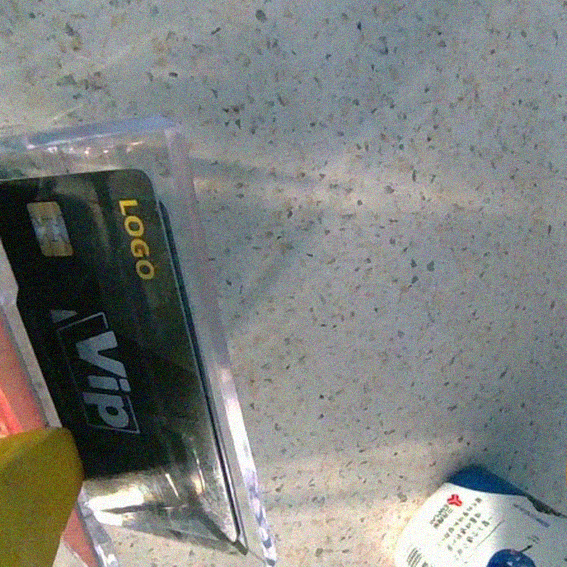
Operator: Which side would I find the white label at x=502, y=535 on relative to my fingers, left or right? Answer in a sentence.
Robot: Aligning the TCP with the white label at x=502, y=535 requires a shift to the right.
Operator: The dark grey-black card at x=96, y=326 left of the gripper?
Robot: Yep
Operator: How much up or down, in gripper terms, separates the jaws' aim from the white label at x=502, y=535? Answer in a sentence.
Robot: Measured in the wrist cam image, the white label at x=502, y=535's vertical distance from the end effector's aim line is 11 centimetres down.
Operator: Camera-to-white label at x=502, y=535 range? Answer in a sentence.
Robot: The camera sees the white label at x=502, y=535 at a depth of 20 centimetres.
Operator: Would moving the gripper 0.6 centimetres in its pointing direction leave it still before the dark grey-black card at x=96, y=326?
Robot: Yep
